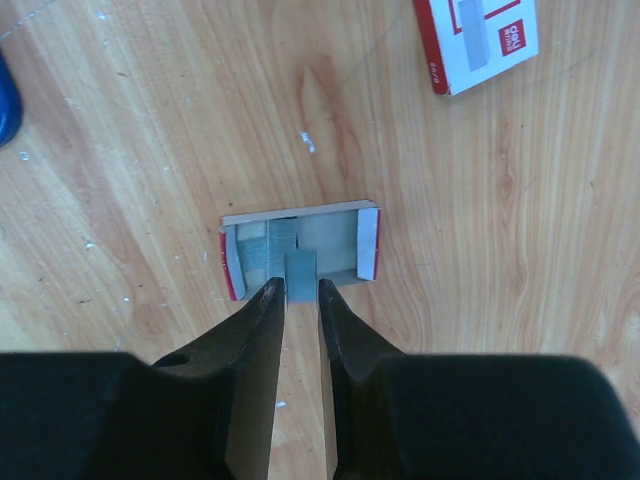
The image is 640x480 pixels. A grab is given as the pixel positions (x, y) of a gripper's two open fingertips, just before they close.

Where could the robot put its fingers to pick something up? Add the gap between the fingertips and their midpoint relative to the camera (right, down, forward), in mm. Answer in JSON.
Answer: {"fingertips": [[202, 254], [389, 240]], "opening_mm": 86, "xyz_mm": [-8, 4, 176]}

